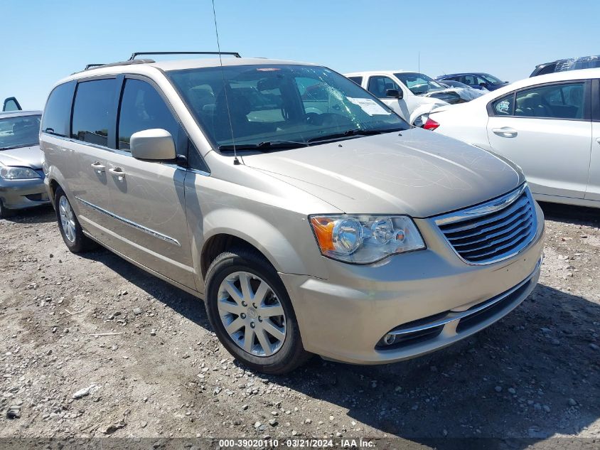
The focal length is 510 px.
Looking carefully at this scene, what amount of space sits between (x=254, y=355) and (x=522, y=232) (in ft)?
5.56

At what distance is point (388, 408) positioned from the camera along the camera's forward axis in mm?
2675

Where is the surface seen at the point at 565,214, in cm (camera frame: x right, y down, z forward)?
(291, -12, 559)

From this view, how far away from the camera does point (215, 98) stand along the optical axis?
11.0ft

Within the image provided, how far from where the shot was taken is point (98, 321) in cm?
394

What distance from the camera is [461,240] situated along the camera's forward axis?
2527mm

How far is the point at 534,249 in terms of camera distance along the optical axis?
291 centimetres

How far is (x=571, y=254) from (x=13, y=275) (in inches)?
211

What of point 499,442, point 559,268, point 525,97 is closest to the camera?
point 499,442

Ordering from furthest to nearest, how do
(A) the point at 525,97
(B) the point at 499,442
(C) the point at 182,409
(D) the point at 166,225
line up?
(A) the point at 525,97 > (D) the point at 166,225 > (C) the point at 182,409 > (B) the point at 499,442

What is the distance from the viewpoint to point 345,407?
272 centimetres

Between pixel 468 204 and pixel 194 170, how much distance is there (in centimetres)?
161

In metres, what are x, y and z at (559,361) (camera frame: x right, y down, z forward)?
(1.51, 0.79, 2.95)

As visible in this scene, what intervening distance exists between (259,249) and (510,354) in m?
1.65

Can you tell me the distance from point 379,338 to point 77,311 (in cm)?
281

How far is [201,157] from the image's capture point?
10.0ft

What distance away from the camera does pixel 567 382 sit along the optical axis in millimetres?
2763

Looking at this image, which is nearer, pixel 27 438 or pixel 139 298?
pixel 27 438

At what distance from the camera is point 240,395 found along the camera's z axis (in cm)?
289

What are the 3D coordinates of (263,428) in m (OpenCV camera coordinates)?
(-0.19, 1.04, 2.62)

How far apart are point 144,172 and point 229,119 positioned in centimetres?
74

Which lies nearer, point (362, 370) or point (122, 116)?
point (362, 370)
